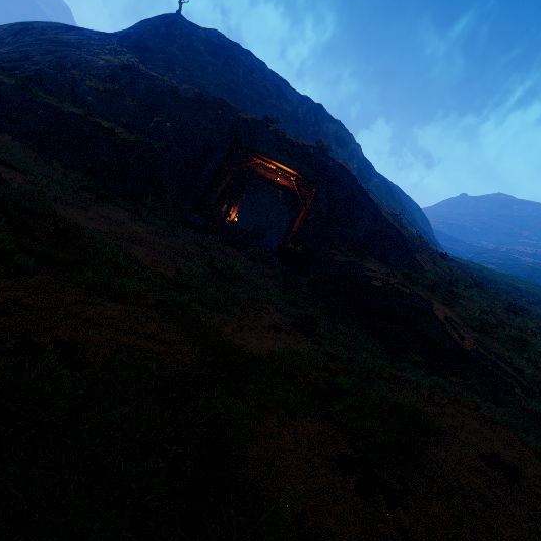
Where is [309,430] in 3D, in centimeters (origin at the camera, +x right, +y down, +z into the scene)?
(37, 153, 305)

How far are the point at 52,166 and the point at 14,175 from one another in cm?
358

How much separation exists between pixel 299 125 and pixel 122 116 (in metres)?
33.6

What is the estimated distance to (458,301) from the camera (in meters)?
14.8

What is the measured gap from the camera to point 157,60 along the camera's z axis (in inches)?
1435

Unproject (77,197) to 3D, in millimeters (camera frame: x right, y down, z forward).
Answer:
(-5581, -2091, 9413)

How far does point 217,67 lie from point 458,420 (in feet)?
152

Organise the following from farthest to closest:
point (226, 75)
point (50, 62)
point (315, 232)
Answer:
point (226, 75), point (50, 62), point (315, 232)

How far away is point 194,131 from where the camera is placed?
774 inches

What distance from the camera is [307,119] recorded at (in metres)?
49.0

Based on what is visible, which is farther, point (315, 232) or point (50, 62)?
point (50, 62)

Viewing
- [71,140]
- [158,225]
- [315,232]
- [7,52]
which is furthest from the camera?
[7,52]

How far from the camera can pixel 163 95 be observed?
2182 cm

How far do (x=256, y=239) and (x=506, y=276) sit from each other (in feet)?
161

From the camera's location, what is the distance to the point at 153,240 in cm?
901

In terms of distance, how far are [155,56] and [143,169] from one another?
101 feet

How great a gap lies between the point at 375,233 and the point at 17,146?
56.3 feet

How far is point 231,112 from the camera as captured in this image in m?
22.5

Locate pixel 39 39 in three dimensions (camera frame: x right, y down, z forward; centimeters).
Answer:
(-2166, -2159, 3095)

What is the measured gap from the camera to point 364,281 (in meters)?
12.4

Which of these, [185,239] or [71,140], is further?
[71,140]

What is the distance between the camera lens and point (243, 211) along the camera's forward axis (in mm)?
31188
